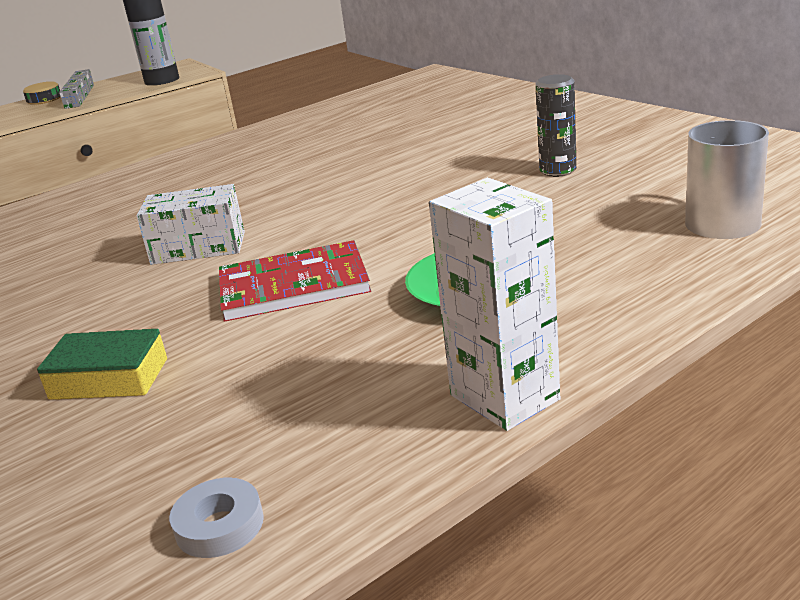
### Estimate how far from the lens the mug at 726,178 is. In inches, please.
39.5 inches

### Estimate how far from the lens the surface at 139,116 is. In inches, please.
84.8 inches

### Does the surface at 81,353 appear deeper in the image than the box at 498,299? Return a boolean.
true

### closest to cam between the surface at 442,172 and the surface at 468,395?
the surface at 468,395

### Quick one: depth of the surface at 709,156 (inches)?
39.4 inches

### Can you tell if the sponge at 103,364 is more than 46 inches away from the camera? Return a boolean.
false

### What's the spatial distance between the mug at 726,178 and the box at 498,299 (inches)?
17.0 inches

